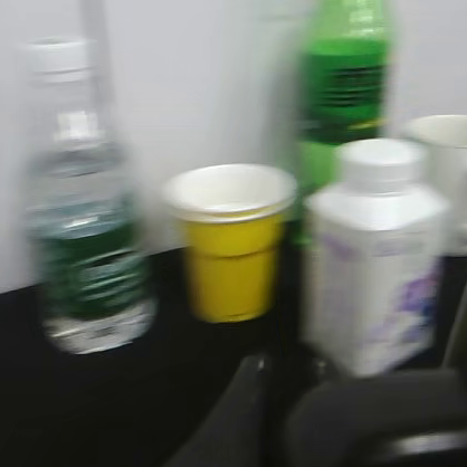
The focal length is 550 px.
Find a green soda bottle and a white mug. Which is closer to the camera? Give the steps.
Green soda bottle: pixel (349, 41), depth ≈ 34.8 cm
White mug: pixel (463, 181), depth ≈ 39.3 cm
Depths: 34.8 < 39.3
Answer: green soda bottle
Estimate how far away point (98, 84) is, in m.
0.35
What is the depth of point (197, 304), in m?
0.36
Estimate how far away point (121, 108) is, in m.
0.37
